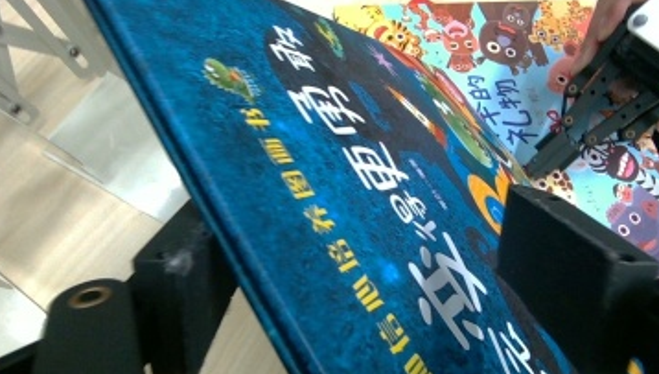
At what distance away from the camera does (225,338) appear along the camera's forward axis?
28.9 cm

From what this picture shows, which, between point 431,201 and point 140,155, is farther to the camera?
point 140,155

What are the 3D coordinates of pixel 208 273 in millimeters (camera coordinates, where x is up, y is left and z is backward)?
(-16, 22, -74)

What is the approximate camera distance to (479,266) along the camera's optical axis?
13.9 cm

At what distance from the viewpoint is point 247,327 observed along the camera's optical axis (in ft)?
0.96

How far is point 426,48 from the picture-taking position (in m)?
0.35

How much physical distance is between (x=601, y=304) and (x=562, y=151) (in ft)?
0.82

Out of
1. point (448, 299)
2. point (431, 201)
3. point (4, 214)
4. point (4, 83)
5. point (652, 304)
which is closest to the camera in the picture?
point (652, 304)

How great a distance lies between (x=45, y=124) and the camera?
0.32 metres

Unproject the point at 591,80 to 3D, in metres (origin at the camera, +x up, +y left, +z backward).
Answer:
(0.075, -0.183, -0.273)

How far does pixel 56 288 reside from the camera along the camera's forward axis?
0.946 ft

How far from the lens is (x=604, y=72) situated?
0.27m

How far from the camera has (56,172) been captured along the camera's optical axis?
315 mm

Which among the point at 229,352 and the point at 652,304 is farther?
the point at 229,352

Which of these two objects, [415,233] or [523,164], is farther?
[523,164]

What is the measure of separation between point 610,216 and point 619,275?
293mm

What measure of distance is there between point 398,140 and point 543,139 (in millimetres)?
189

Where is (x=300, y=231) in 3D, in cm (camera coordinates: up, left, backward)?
(-1.0, 0.6, -8.9)

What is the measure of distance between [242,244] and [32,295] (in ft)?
0.98

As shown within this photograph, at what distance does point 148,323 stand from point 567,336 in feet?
0.26

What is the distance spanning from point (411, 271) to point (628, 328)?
1.99 inches

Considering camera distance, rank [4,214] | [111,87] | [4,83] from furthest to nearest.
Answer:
[111,87] → [4,214] → [4,83]

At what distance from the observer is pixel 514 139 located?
0.32 meters
